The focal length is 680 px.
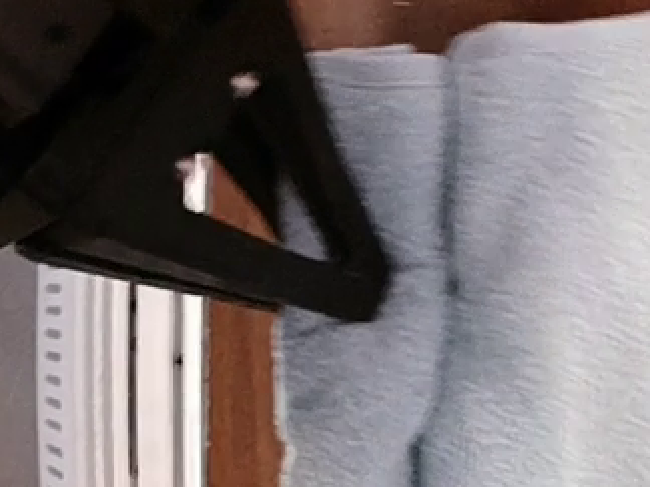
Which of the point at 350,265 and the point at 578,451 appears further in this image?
the point at 350,265

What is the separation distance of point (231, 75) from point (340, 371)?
0.232 ft

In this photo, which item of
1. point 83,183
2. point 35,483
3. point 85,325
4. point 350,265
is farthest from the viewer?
point 35,483

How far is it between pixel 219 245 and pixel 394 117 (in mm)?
60

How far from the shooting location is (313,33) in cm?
21.0

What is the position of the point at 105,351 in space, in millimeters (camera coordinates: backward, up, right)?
(-272, -45, -91)

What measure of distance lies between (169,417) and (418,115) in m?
0.150

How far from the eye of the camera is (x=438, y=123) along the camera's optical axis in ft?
0.525

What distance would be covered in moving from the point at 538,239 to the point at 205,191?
13.2cm

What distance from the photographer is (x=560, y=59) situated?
0.143 meters

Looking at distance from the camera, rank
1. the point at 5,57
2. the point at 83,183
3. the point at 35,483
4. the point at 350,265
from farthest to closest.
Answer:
the point at 35,483 → the point at 350,265 → the point at 83,183 → the point at 5,57

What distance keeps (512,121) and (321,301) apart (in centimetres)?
5.9

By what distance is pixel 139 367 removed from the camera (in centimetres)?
25.9

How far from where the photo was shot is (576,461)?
13.2 centimetres

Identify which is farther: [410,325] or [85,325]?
[85,325]

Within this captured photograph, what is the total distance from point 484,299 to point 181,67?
0.082 m

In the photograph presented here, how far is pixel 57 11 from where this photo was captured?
0.253 feet

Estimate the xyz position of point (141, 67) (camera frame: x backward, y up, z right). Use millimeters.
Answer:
(-111, 30, -31)

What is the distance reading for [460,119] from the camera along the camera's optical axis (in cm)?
15.7

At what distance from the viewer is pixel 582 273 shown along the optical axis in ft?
0.448

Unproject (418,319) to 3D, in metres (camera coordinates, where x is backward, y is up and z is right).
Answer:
(-0.156, -0.018, 0.022)

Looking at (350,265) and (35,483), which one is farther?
(35,483)

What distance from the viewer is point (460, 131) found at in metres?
0.157
